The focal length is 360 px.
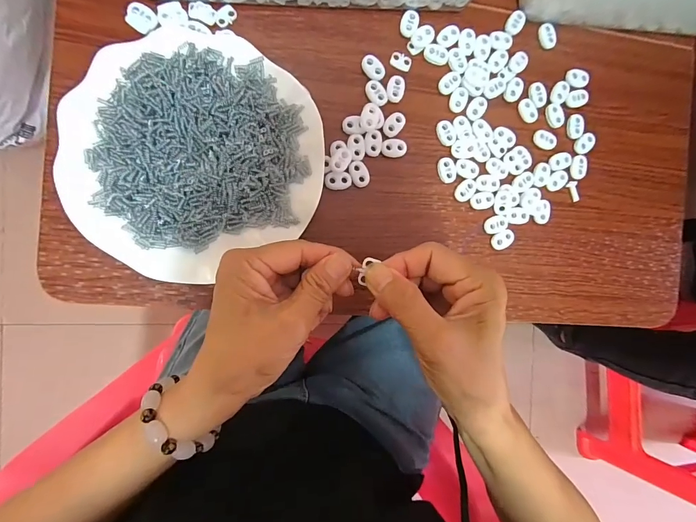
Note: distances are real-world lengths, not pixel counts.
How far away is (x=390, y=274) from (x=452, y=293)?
0.041 m

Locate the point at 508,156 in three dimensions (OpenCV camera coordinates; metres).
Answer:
(0.148, -0.096, 0.335)

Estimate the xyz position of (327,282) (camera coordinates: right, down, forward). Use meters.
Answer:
(-0.013, 0.014, 0.226)

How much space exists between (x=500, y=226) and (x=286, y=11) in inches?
10.60

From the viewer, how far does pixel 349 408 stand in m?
0.432

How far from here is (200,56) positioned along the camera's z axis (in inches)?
10.70

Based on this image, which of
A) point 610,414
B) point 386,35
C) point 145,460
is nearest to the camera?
point 145,460

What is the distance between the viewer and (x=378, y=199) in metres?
0.320

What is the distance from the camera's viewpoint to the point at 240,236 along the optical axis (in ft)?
0.948

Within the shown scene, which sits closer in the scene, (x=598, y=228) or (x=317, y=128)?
(x=317, y=128)

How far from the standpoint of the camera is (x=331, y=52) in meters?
0.318

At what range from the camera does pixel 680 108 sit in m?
0.370

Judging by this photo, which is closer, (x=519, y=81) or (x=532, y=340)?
(x=519, y=81)

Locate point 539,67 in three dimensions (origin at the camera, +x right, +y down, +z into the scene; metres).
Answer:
(0.181, -0.183, 0.342)

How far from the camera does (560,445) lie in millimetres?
947

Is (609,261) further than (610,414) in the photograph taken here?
No

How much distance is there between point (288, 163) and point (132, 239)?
130 millimetres

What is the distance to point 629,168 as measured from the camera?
1.180 feet

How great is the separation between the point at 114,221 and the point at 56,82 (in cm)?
12.1

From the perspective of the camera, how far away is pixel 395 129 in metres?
0.317

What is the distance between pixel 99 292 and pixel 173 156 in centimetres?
12.1

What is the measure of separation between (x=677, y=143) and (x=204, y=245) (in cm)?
46.8

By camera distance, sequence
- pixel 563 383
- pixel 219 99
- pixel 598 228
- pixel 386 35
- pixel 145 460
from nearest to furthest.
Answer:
pixel 145 460, pixel 219 99, pixel 386 35, pixel 598 228, pixel 563 383
